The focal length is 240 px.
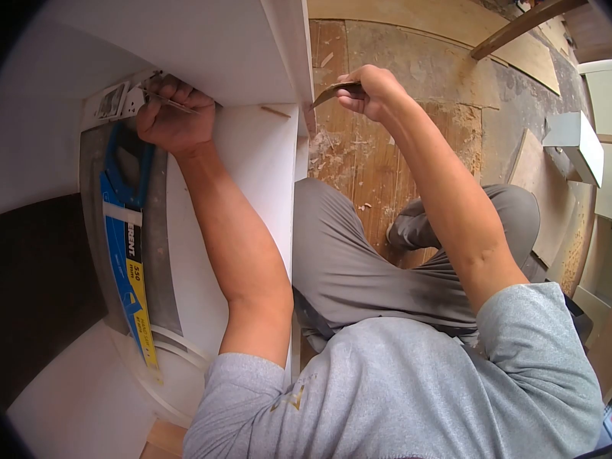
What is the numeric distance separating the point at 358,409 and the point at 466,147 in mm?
898

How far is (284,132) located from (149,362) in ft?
2.096

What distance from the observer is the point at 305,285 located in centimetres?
47.7

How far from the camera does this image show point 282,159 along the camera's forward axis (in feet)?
1.124

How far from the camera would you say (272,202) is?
0.352 m

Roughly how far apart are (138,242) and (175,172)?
15.7cm

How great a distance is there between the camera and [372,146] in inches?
28.78

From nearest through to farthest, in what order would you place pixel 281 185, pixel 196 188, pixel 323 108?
pixel 196 188, pixel 281 185, pixel 323 108

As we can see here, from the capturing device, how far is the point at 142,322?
41.5 centimetres

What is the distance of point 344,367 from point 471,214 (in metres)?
0.259

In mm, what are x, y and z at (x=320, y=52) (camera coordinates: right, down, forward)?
(41, -625, 656)

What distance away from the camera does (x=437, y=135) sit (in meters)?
0.274

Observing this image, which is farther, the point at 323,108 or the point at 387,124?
the point at 323,108

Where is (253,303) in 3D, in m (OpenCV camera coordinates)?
(-0.073, 0.101, 0.306)

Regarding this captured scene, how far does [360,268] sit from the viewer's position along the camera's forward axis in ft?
1.478

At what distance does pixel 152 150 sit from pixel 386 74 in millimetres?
412

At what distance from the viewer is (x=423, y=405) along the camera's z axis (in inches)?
6.53

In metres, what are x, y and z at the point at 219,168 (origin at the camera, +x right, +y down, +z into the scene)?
(-0.124, -0.087, 0.314)

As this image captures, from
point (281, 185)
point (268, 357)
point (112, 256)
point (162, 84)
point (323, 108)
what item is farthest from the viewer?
point (323, 108)

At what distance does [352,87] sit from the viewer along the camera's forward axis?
362 mm

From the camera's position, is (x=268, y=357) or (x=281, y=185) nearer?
(x=268, y=357)

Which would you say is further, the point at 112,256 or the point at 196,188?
the point at 112,256

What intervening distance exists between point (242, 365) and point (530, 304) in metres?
0.328
